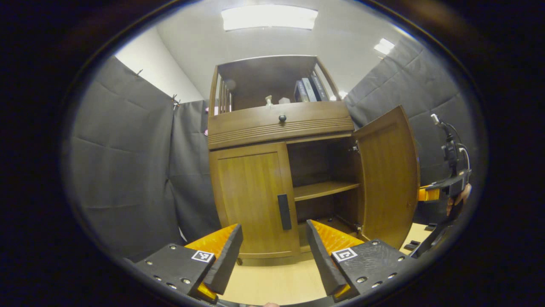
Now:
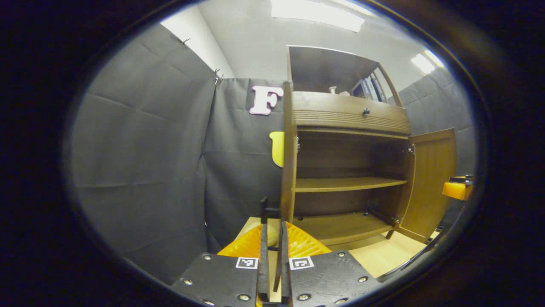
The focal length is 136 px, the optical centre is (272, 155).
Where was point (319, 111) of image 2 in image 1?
[231, 130]
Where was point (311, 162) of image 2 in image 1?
hidden
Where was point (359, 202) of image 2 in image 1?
[323, 209]
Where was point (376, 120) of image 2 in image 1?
[299, 124]
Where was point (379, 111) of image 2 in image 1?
[303, 113]
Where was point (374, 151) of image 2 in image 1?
[328, 154]
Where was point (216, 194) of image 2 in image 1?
[187, 213]
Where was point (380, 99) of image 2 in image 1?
[318, 98]
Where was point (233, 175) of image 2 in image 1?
[197, 195]
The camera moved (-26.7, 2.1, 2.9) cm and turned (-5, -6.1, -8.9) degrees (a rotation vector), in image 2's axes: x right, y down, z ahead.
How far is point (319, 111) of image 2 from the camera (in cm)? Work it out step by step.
Same point in image 1: (231, 130)
Lens distortion: too large to triangulate
Depth by eye ≈ 48.3 cm
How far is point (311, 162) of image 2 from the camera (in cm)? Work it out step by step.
Same point in image 1: hidden, so can't triangulate
Depth by eye ≈ 78.9 cm
